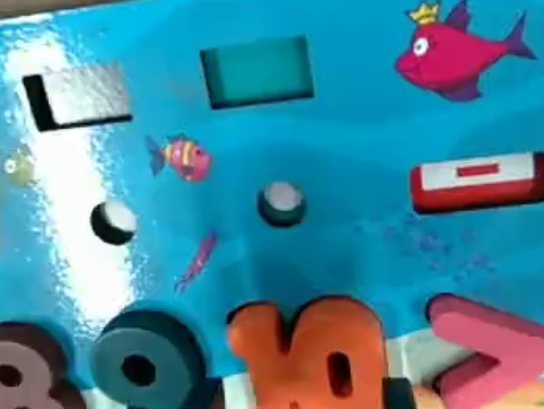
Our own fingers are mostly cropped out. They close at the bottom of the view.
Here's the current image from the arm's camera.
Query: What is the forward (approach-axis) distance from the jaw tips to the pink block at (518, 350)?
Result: 0.5 cm
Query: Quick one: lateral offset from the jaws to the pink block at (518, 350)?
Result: Right: 5.5 cm
